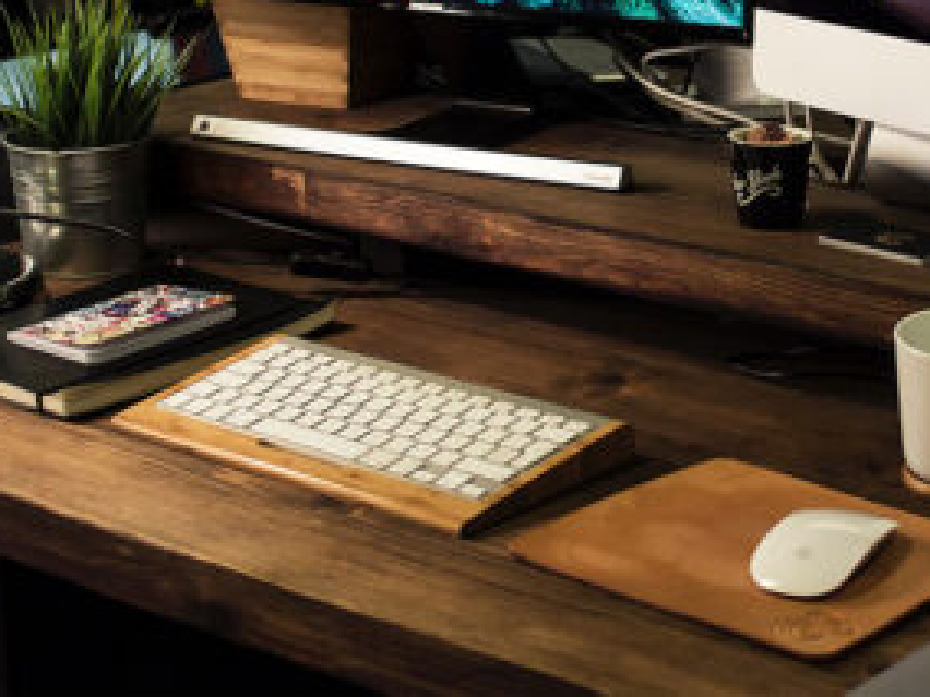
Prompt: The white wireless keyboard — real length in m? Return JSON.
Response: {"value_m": 0.27}

